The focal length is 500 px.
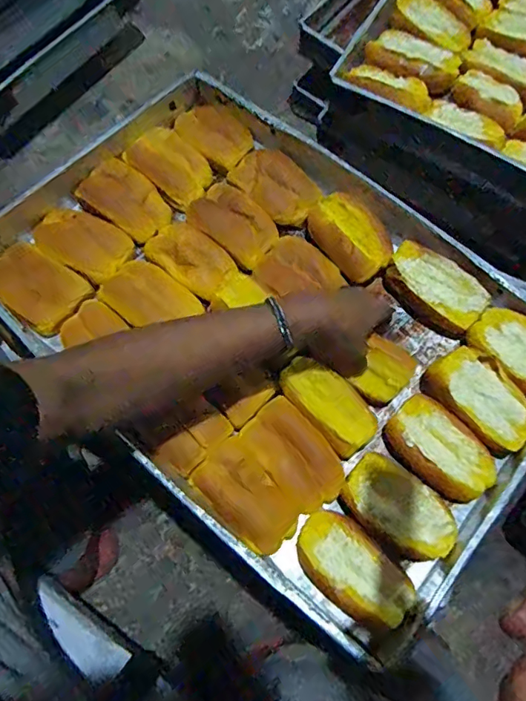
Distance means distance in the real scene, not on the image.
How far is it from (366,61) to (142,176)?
0.371m

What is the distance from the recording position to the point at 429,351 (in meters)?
0.590

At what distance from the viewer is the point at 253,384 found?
0.538 meters

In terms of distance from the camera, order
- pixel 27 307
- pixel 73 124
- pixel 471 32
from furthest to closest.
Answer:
pixel 73 124 > pixel 471 32 > pixel 27 307

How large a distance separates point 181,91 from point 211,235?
0.750 ft

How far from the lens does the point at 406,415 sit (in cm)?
52.1

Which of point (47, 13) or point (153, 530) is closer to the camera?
point (153, 530)

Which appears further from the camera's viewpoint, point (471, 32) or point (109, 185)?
point (471, 32)

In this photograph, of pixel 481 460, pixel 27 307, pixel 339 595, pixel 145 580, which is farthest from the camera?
pixel 145 580

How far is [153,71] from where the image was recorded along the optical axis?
113.1cm

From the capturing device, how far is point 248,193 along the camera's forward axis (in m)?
0.629

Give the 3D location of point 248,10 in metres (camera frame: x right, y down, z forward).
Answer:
(-0.030, -0.750, 1.089)

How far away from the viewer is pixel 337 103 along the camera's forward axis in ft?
2.644

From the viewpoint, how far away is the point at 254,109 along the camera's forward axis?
659 mm

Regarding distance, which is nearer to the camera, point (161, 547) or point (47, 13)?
point (161, 547)

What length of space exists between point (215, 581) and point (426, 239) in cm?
52.8

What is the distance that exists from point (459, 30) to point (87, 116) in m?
0.748

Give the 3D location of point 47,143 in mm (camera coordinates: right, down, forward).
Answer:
(-450, -434, 1052)

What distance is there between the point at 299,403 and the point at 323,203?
0.268 meters

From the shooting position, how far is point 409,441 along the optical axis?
50.9 cm

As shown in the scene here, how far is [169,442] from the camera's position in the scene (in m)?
0.508

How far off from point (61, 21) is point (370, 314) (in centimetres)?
84.4

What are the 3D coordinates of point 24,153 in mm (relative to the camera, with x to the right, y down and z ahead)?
(-487, -402, 1027)
